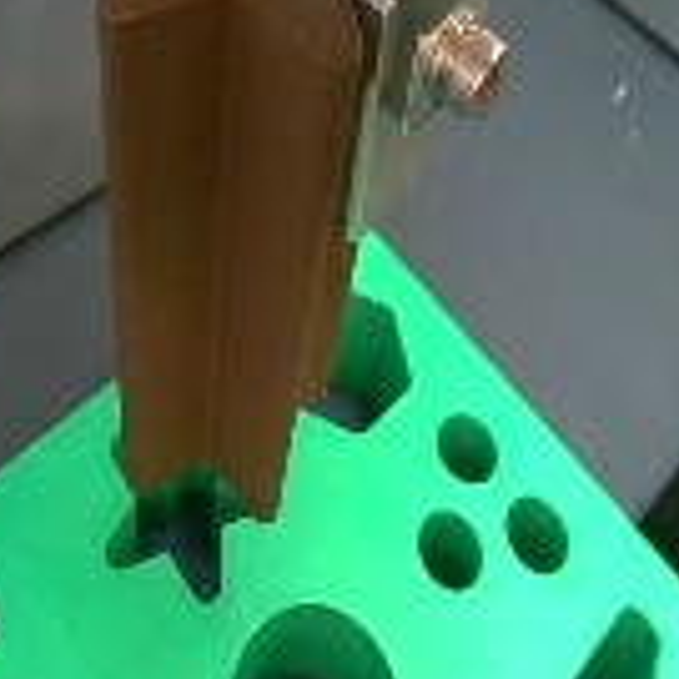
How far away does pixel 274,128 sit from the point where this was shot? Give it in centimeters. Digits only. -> 11.4
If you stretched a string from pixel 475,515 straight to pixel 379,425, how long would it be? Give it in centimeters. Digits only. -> 4.0
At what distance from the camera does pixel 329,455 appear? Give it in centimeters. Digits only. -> 28.4
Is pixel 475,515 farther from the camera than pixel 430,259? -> no
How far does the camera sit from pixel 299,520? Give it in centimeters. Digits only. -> 27.1
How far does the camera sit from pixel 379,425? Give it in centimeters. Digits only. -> 29.4
